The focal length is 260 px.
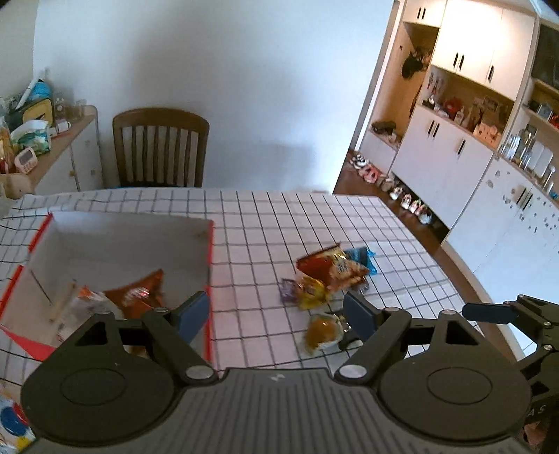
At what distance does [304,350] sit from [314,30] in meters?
1.157

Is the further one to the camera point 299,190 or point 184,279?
point 299,190

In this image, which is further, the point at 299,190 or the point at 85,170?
the point at 299,190

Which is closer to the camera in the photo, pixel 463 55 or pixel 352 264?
pixel 352 264

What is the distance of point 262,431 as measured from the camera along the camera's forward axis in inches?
1.60

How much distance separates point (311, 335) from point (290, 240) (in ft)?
0.708

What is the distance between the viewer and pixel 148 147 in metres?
1.005

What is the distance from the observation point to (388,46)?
2.115 meters

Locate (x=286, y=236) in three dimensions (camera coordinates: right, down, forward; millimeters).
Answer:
(19, 6, 521)

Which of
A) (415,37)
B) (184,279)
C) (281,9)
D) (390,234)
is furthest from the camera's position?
(415,37)

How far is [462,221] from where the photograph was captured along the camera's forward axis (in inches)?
68.11

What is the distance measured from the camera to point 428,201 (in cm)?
208.2

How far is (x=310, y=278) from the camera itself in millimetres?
399

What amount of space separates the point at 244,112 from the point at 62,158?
0.769m

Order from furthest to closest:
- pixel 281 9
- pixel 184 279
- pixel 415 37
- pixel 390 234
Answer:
pixel 415 37 > pixel 281 9 > pixel 390 234 > pixel 184 279

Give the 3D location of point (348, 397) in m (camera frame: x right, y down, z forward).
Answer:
(0.016, 0.037, 0.050)

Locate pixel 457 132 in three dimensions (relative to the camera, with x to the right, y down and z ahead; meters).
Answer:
(1.492, -0.830, 1.660)

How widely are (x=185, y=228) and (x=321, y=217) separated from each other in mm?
334

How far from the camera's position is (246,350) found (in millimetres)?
325

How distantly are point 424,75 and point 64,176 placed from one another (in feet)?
10.345

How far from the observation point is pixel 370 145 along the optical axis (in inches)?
108.91

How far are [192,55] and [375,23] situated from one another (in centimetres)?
84.0

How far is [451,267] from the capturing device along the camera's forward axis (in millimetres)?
1777
